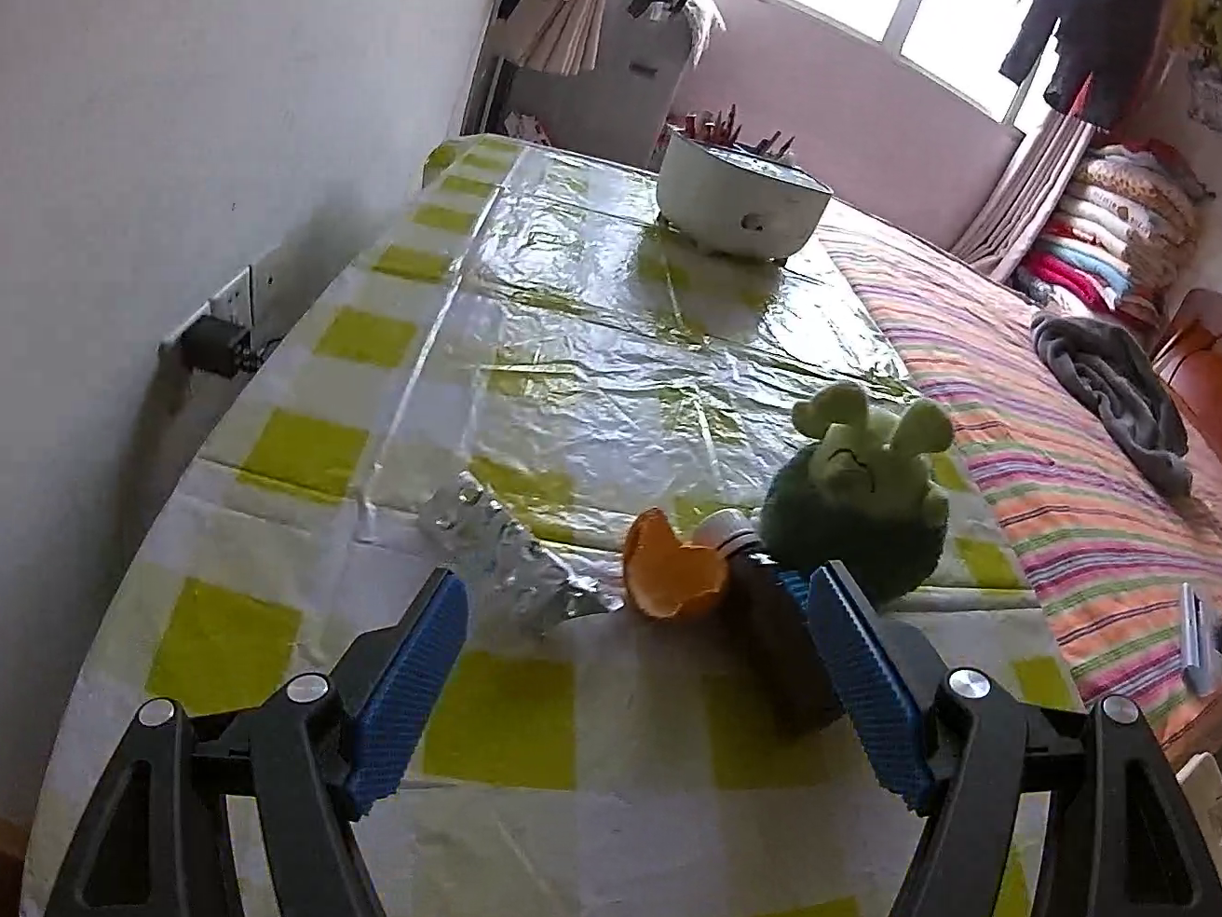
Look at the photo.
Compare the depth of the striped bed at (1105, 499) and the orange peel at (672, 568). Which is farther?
The striped bed.

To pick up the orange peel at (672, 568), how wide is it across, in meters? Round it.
0.05 m.

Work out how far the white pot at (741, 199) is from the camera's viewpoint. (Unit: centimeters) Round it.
59 cm.

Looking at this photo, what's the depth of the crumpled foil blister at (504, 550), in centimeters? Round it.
23 cm.

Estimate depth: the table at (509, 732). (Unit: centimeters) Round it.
19 cm.

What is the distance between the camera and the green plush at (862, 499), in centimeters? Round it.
25 cm.

